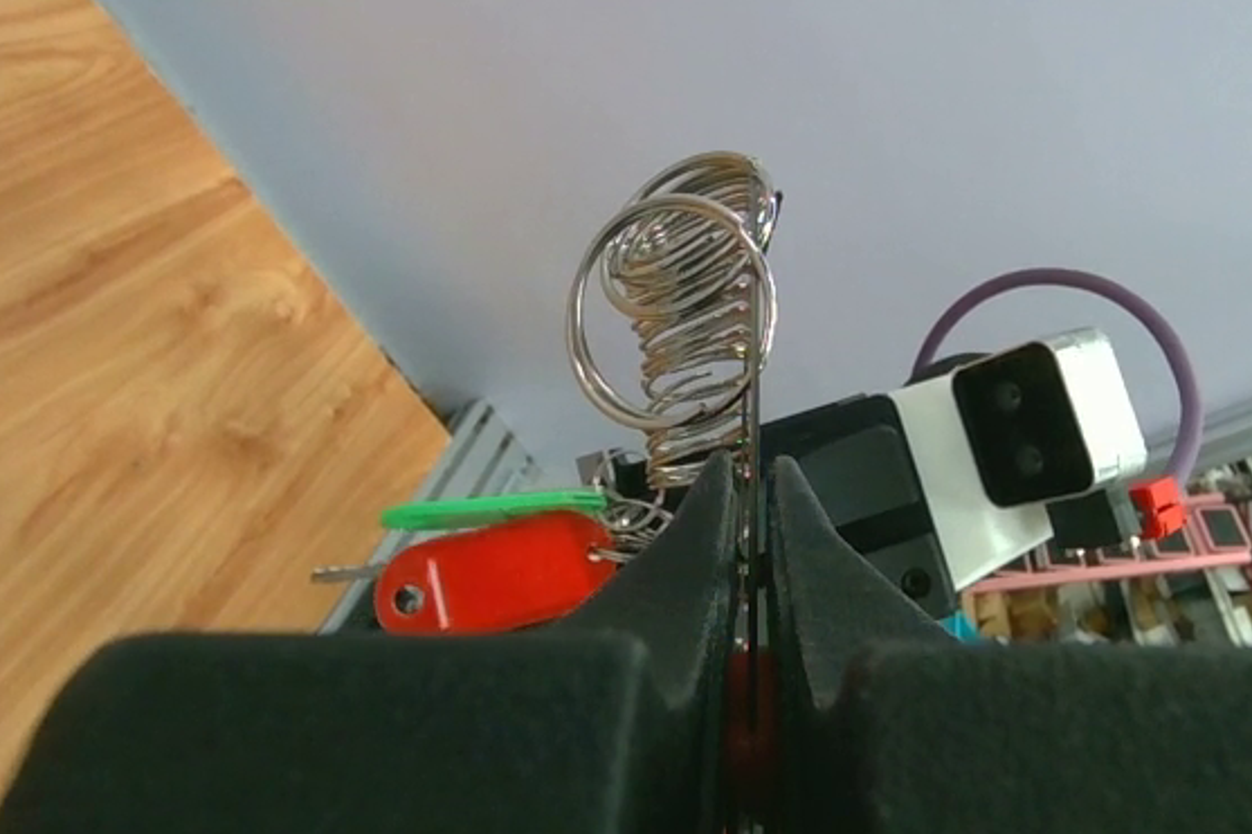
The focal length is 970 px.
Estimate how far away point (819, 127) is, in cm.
70.9
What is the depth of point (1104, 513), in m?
0.259
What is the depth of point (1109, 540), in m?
0.260
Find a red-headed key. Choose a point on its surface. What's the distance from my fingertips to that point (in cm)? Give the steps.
Where the fingertips would meet: pixel (754, 461), depth ≈ 14.9 cm
Red-headed key: pixel (506, 576), depth ≈ 24.1 cm
Forward = object depth − fingertip depth = 24.1 − 14.9 = 9.2 cm
Right of the fingertips ≈ -6.2 cm
Down from the fingertips ≈ 4.0 cm
Distance = √(forward² + right² + down²) = √(9.2² + (-6.2)² + 4.0²) = 11.8 cm
